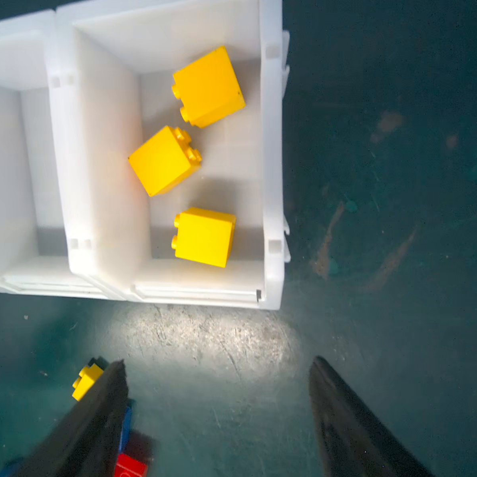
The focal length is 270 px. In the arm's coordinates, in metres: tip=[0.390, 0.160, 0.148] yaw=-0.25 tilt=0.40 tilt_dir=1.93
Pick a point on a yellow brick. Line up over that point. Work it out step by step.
Yellow brick: pixel (165, 160)
Going straight down, the gripper lands at: (240, 281)
Offset right in the picture ≈ -0.053 m
Offset up in the picture ≈ 0.078 m
Picture right, in the arm's axes = (cos(yaw), sin(yaw)) = (cos(-0.25), sin(-0.25)) = (0.969, -0.247)
Picture up, in the arm's axes = (-sin(yaw), cos(yaw)) = (0.247, 0.969)
Move = offset right × picture right + offset up × picture up = -0.053 × (0.969, -0.247) + 0.078 × (0.247, 0.969) = (-0.032, 0.089) m
New position = tip + move = (0.390, 0.160) + (-0.032, 0.089) = (0.358, 0.249) m
Length of the move = √((-0.032)² + 0.089²) = 0.095 m
Lined up to begin with (within 0.02 m)? 0.095 ≥ 0.02, so no
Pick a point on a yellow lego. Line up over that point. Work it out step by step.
Yellow lego: pixel (208, 90)
Going straight down, the gripper lands at: (240, 281)
Offset right in the picture ≈ -0.022 m
Offset up in the picture ≈ 0.120 m
Picture right, in the arm's axes = (cos(yaw), sin(yaw)) = (cos(-0.25), sin(-0.25)) = (0.969, -0.247)
Picture up, in the arm's axes = (-sin(yaw), cos(yaw)) = (0.247, 0.969)
Move = offset right × picture right + offset up × picture up = -0.022 × (0.969, -0.247) + 0.120 × (0.247, 0.969) = (0.008, 0.122) m
New position = tip + move = (0.390, 0.160) + (0.008, 0.122) = (0.398, 0.282) m
Length of the move = √(0.008² + 0.122²) = 0.122 m
Lined up to begin with (within 0.02 m)? 0.122 ≥ 0.02, so no
